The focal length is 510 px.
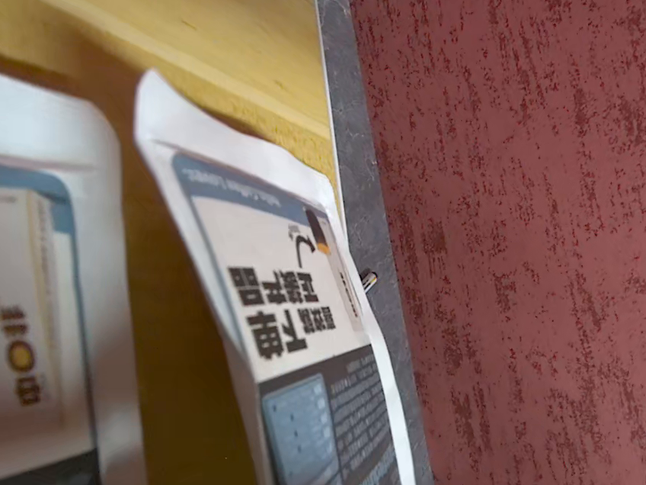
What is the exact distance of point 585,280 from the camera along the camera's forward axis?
0.553 m

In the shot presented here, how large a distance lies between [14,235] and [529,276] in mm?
580

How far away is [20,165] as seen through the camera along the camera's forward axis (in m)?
0.082

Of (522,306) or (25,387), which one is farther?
(522,306)

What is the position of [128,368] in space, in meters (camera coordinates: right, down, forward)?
(-0.034, 0.021, 0.092)

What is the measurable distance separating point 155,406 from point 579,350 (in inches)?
22.20

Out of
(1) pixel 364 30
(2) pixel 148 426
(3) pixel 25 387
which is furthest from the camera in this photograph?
(1) pixel 364 30

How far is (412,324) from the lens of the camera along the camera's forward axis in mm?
658

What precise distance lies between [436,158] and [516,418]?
12.20 inches

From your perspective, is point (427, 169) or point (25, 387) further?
point (427, 169)

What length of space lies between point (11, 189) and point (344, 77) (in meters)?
0.525

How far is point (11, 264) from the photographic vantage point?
0.250 ft

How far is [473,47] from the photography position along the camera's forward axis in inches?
24.19

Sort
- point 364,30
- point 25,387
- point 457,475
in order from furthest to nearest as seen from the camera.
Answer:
point 364,30 > point 457,475 > point 25,387

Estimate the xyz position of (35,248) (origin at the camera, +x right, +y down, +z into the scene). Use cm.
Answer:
(-4.3, 0.1, 8.0)

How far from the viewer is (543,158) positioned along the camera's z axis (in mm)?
575

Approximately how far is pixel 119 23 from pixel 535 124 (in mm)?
551

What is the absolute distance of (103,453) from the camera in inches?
3.26

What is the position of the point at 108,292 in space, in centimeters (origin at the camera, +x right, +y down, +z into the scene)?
(-3.7, 0.8, 9.1)

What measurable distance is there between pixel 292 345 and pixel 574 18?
0.585 m

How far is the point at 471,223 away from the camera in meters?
0.617

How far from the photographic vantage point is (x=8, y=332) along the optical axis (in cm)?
7.4

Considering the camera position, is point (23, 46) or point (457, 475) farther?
point (457, 475)
